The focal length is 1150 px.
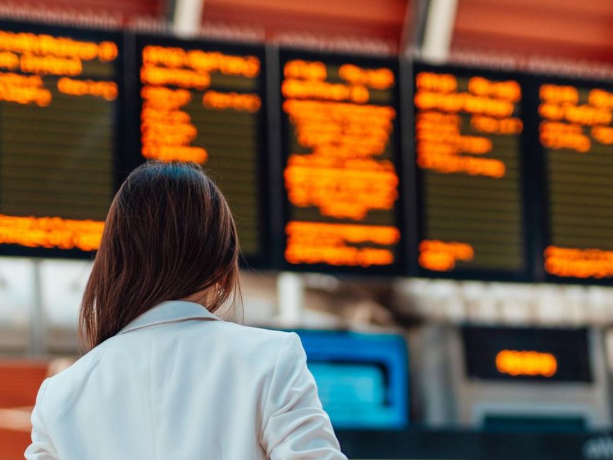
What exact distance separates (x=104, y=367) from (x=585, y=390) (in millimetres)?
4982

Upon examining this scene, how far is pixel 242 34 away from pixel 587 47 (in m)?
2.50

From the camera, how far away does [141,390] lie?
5.31 ft

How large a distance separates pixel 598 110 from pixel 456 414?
6.10ft

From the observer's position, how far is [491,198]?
6.06 metres

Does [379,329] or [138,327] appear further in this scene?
[379,329]

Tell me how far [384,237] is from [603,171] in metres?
1.38

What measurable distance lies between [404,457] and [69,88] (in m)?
2.33

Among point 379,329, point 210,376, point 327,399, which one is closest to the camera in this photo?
point 210,376

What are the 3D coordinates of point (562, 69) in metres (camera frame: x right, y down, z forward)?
(1.65, -1.04, 7.53)

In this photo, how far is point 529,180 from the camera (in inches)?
243

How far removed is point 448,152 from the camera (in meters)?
6.06

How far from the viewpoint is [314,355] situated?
18.6 feet

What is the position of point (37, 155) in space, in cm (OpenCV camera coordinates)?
(-126, -35, 530)

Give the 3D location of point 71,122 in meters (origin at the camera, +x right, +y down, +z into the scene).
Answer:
(-1.11, -0.51, 5.40)

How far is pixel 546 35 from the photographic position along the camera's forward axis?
26.2 feet

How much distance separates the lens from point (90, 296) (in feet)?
5.52

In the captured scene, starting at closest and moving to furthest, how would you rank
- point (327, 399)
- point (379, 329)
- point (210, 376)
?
1. point (210, 376)
2. point (327, 399)
3. point (379, 329)

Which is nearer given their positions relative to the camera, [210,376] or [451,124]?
[210,376]

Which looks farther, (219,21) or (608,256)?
(219,21)

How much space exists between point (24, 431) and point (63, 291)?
892 centimetres

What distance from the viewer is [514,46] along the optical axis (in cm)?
797

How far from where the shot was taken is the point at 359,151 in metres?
5.88
